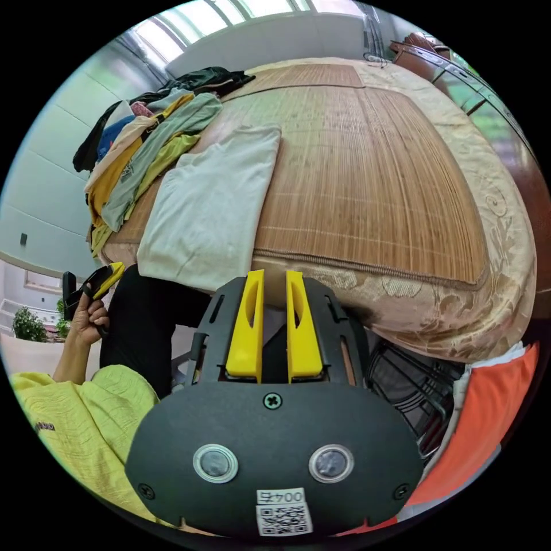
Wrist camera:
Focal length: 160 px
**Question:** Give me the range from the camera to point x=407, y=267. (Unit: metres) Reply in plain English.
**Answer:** Point x=407, y=267 is at a depth of 0.162 m.

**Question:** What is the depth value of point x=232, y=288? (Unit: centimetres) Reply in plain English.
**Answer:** Point x=232, y=288 appears at a camera distance of 9.8 cm.

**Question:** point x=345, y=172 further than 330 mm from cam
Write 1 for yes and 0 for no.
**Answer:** 0

